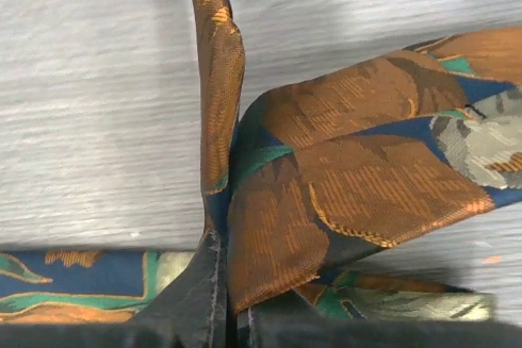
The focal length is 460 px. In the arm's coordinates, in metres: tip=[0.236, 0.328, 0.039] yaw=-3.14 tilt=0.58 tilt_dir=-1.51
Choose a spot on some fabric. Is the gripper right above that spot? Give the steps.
Fabric: pixel (484, 120)
Spot straight below the gripper: (239, 218)
Offset right in the image ≈ 0.071 m
Offset up in the image ≈ 0.043 m
Image right, in the arm's axes = (cos(yaw), sin(yaw)) = (cos(-3.14), sin(-3.14)) = (-1.000, -0.002)
Image up, in the arm's axes = (-sin(yaw), cos(yaw)) = (0.002, -1.000)
Move = offset right × image right + offset up × image up = 0.071 × (-1.000, -0.002) + 0.043 × (0.002, -1.000) = (-0.071, -0.043) m
Goal = tip + move = (0.236, 0.328) + (-0.071, -0.043) = (0.165, 0.285) m
Distance to move = √((-0.071)² + (-0.043)²) = 0.083 m
Lined up (within 0.02 m)? 0.083 ≥ 0.02, so no
